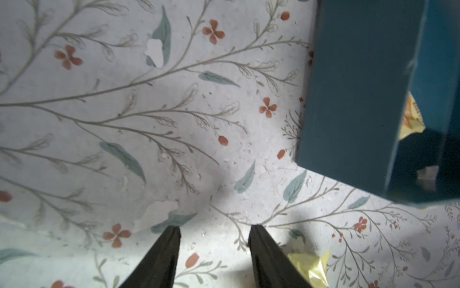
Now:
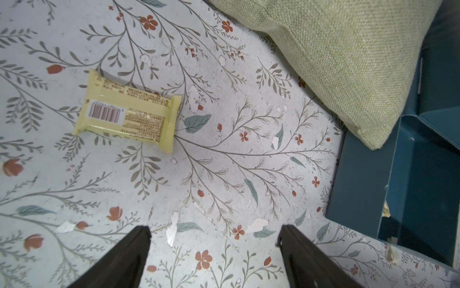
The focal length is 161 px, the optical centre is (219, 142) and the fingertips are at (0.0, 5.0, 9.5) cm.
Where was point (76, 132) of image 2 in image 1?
out of view
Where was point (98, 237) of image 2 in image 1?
out of view
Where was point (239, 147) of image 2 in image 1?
[65, 84]
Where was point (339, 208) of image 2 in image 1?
[316, 145]
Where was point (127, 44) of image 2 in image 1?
out of view
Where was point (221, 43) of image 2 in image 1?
out of view
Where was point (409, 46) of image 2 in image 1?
out of view
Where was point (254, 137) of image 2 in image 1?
[95, 52]
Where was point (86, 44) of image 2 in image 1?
out of view
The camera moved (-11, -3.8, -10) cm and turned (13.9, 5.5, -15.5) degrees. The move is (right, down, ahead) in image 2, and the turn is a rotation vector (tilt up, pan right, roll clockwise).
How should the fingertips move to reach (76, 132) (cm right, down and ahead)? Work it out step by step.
Match in image 1: out of view, so can't triangulate
Estimated depth ~ 12.9 cm
Right of the camera = (x - centre x) * depth / focal length = (76 - 219) * 12.9 / 161 = -11.5 cm
Down from the camera = (y - centre y) * depth / focal length = (132 - 142) * 12.9 / 161 = -0.8 cm
From the fingertips = (right, down, depth) - fingertips = (-11.5, -0.8, 12.9) - (0.0, 5.0, 9.5) = (-11.5, -5.8, 3.4) cm
Would the fingertips close on that exact spot? no
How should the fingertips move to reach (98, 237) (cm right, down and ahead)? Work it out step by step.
Match in image 1: out of view, so can't triangulate
Estimated depth ~ 13.7 cm
Right of the camera ~ -10.3 cm
Down from the camera ~ 7.6 cm
From the fingertips = (right, down, depth) - fingertips = (-10.3, 7.6, 13.7) - (0.0, 5.0, 9.5) = (-10.3, 2.6, 4.2) cm
Would the fingertips close on that exact spot? no
